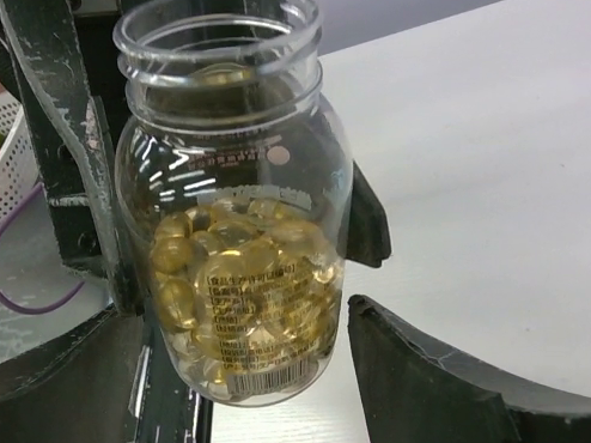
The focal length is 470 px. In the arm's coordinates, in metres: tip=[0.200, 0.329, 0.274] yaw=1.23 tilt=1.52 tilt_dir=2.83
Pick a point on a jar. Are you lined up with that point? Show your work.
Jar: pixel (235, 169)
Where the gripper would land, going straight down: (244, 304)
Error right in the image ≈ 0.024 m
Error up in the image ≈ -0.015 m (measured in the arm's xy plane; from this camera angle, the point appears above the landing spot)
Image right, in the arm's axes = (cos(yaw), sin(yaw)) = (cos(1.23), sin(1.23)) = (0.334, 0.942)
Image up, in the arm's axes = (-sin(yaw), cos(yaw)) = (-0.942, 0.334)
Move = error right × image right + error up × image up = 0.024 × (0.334, 0.942) + (-0.015) × (-0.942, 0.334) = (0.022, 0.018) m
Target = tip + move = (0.200, 0.329) + (0.022, 0.018) = (0.222, 0.347) m
Distance to move = √(0.022² + 0.018²) = 0.028 m
Lined up (within 0.02 m)? 0.028 ≥ 0.02, so no
